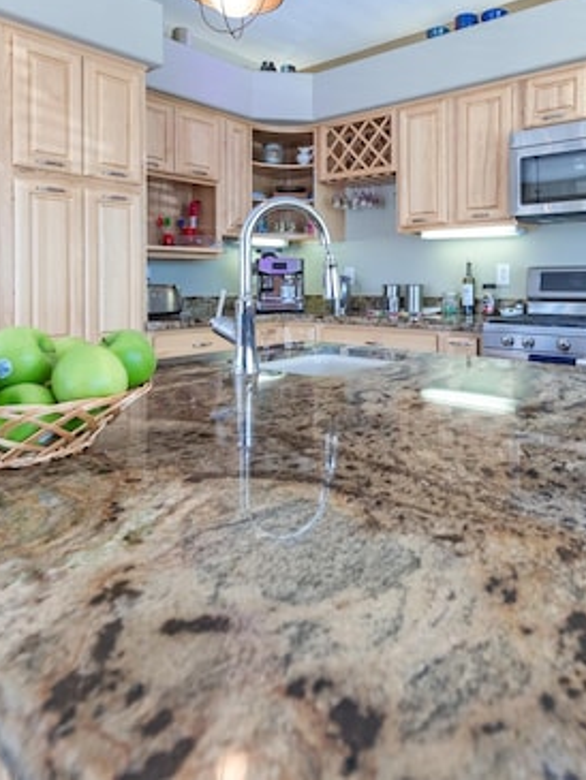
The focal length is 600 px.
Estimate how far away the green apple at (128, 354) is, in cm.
84.8
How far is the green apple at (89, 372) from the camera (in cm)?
70.0
